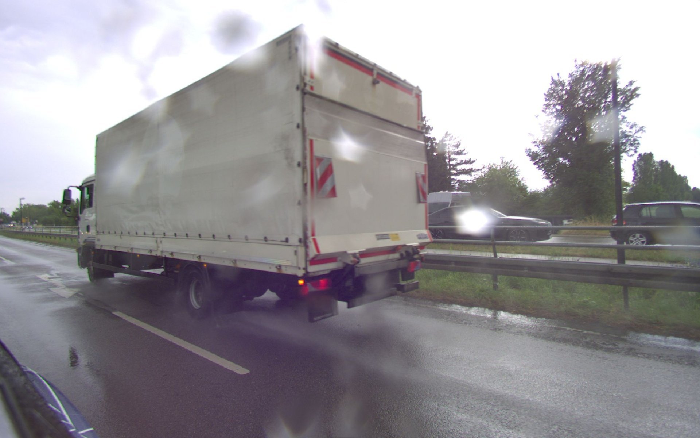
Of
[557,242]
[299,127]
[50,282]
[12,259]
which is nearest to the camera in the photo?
[299,127]

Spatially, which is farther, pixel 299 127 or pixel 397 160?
pixel 299 127

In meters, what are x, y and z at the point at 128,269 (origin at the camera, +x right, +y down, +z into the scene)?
(-4.59, 1.06, 7.73)

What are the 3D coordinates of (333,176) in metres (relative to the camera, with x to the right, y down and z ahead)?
(-0.10, -0.38, 3.46)

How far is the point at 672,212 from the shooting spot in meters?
11.0

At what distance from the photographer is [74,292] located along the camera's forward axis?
776 cm

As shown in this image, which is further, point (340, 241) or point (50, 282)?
point (50, 282)

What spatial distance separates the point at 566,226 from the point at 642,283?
127cm

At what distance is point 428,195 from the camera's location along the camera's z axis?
282cm

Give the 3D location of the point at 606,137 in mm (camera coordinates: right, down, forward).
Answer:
(18363, -5492, 25463)

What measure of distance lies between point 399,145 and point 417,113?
28cm

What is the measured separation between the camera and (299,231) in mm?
3752

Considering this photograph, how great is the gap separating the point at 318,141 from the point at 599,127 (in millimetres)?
28465

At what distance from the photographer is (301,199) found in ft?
12.3

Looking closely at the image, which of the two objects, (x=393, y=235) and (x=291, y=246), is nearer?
(x=393, y=235)

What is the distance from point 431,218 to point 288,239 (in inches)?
66.4

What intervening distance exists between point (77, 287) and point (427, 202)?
29.7 ft

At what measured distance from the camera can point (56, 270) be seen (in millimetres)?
12019

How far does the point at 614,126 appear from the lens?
83.7ft

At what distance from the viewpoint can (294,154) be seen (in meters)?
3.78

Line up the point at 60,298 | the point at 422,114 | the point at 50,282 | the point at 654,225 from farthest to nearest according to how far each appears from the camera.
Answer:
1. the point at 50,282
2. the point at 60,298
3. the point at 654,225
4. the point at 422,114

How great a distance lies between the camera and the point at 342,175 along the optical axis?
3392 mm

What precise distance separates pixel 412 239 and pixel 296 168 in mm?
1535
